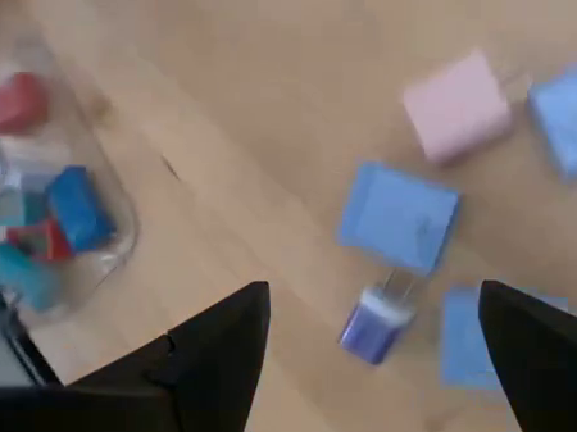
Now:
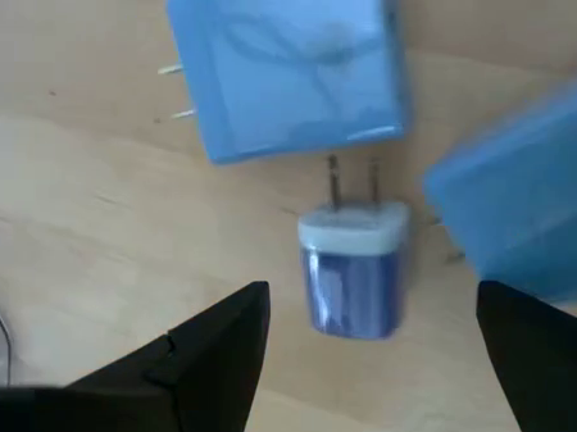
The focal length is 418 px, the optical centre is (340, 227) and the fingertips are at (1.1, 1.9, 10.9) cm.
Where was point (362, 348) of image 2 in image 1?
[356, 367]
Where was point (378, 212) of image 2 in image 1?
[402, 305]
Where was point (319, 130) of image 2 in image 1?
[396, 251]
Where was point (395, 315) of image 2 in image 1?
[383, 356]
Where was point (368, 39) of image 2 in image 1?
[440, 227]
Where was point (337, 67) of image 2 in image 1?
[419, 238]
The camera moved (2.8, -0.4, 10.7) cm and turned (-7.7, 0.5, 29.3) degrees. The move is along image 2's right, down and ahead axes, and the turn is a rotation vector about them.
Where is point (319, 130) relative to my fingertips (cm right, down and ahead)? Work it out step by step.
Same point in image 1: (396, 251)
Lens distortion: small
Corrected for the turn = (396, 251) rotated by (7.7, -0.5, -29.3) degrees = (383, 167)
Disparity in x = 383 - 319 = 64 px
Pixels from centre = 383 - 340 = 43 px
Depth = (focal length * move right - pixels from centre * move ahead) / disparity = (418 * 2.8 - 43 * 10.7) / 64 = (1170.4 - 460.1) / 64 = 710.3 / 64 = 11.1 cm
Right of the camera = (x - centre x) * depth / focal length = (319 - 340) * 11.1 / 418 = -0.6 cm
Down from the camera = (y - centre y) * depth / focal length = (130 - 227) * 11.1 / 418 = -2.6 cm
From the fingertips = (right, down, depth) - fingertips = (-0.6, -2.6, 11.1) - (1.1, 1.9, 10.9) = (-1.7, -4.5, 0.2) cm
Between the fingers? no
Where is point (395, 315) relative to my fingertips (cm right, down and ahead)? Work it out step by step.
Same point in image 1: (383, 356)
Lens distortion: small
Corrected for the turn = (383, 356) rotated by (7.7, -0.5, -29.3) degrees = (421, 264)
Disparity in y = 264 - 315 = -51 px
Pixels from centre = 264 - 227 = 37 px
Depth = (focal length * move down - pixels from centre * move ahead) / disparity = (418 * (-0.4) - 37 * 10.7) / (-51) = (-167.2 - 395.9) / (-51) = -563.1 / (-51) = 11.0 cm
Right of the camera = (x - centre x) * depth / focal length = (395 - 340) * 11.0 / 418 = 1.4 cm
Down from the camera = (y - centre y) * depth / focal length = (315 - 227) * 11.0 / 418 = 2.3 cm
From the fingertips = (right, down, depth) - fingertips = (1.4, 2.3, 11.0) - (1.1, 1.9, 10.9) = (0.3, 0.4, 0.1) cm
Between the fingers? yes
